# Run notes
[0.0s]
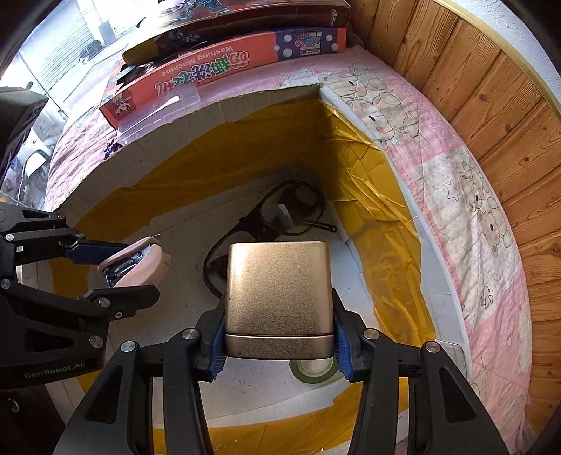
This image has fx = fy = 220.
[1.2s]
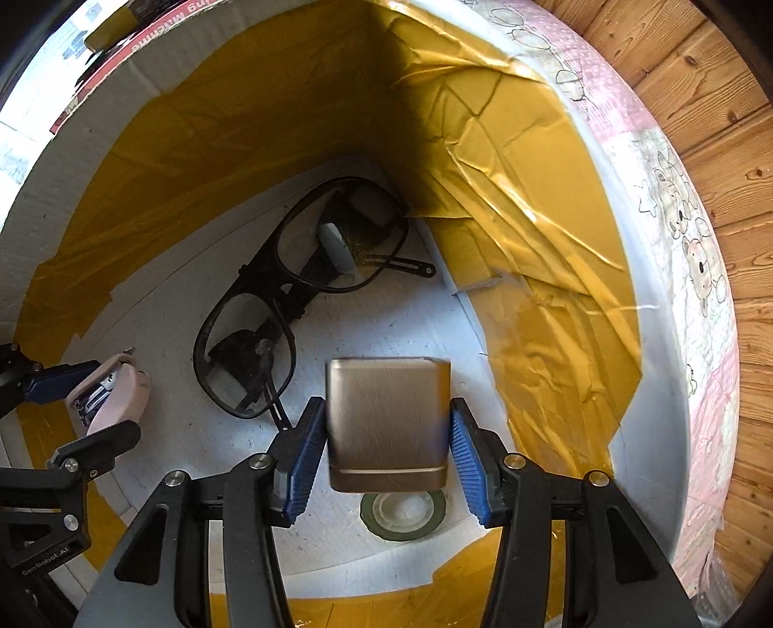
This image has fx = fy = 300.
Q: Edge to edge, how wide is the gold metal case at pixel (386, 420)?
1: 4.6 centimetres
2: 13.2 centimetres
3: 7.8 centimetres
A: 1
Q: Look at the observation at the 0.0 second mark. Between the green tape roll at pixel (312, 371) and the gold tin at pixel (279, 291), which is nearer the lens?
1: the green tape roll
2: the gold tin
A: 2
